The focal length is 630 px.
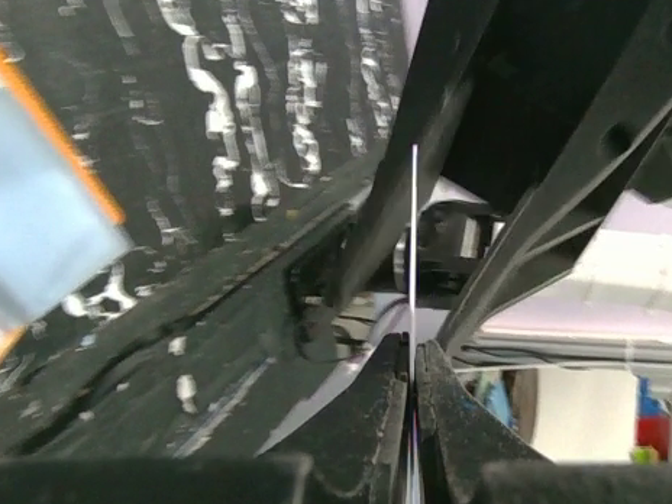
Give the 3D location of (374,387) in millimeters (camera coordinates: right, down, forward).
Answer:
(7, 23, 106)

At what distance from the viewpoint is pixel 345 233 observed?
59.9cm

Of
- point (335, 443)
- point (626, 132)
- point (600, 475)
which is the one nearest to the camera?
point (600, 475)

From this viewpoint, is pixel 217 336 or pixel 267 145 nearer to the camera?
pixel 217 336

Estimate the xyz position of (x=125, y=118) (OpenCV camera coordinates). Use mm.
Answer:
(-115, -74, 368)

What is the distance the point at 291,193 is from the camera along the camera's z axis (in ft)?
1.71

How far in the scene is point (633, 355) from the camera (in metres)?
0.78

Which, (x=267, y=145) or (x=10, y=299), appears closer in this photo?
(x=10, y=299)

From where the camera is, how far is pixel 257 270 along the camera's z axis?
478 mm

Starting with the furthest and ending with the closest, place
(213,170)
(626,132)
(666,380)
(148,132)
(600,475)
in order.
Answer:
(666,380) > (213,170) > (148,132) > (626,132) > (600,475)

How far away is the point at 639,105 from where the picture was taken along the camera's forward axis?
0.534 feet

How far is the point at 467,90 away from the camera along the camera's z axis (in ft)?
0.64

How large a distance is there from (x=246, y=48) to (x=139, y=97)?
0.376 ft

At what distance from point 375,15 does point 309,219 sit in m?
0.26

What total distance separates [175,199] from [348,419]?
0.33 meters

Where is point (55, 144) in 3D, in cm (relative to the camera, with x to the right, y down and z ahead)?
(-13.0, -5.0, 31.4)

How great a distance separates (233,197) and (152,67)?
0.340 feet

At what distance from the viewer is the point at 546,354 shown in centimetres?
81.5

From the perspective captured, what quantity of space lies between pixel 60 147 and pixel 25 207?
3.6cm

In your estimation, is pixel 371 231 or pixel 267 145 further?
pixel 267 145

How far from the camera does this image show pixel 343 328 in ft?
1.90

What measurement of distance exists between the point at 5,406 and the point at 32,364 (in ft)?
0.07

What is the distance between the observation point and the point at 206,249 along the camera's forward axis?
0.43 meters
